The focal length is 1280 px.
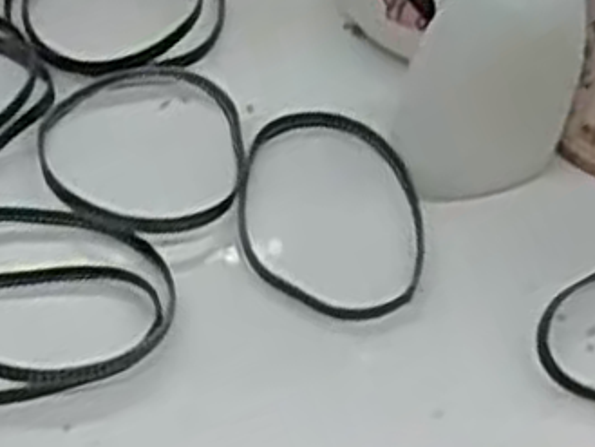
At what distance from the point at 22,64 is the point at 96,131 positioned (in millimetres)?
31

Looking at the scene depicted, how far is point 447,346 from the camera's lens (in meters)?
0.32

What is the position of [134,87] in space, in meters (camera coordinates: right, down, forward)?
(-0.046, -0.039, 0.362)

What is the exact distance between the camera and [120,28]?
370mm

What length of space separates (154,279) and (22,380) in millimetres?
44

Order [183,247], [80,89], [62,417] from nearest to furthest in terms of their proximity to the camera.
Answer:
[62,417], [183,247], [80,89]

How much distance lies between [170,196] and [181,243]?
16 mm

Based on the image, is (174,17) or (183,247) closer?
(183,247)

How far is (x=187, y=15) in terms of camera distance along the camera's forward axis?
375 millimetres

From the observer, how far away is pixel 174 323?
309mm

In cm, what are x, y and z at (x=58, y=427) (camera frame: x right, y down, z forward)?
(-5.4, 4.7, 28.6)

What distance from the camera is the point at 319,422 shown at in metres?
0.30

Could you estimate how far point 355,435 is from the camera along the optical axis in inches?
11.70

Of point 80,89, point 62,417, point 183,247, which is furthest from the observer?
point 80,89

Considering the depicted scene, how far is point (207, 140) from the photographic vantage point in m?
0.35

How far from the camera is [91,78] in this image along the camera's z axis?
0.36m

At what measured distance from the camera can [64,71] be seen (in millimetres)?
359

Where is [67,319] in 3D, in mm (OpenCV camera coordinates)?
(-55, 23, 301)

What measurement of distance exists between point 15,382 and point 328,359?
0.08 metres

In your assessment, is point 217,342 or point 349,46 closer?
point 217,342

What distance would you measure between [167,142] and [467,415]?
111 mm

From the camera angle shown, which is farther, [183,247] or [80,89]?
[80,89]

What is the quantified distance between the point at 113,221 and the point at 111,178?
0.02 meters
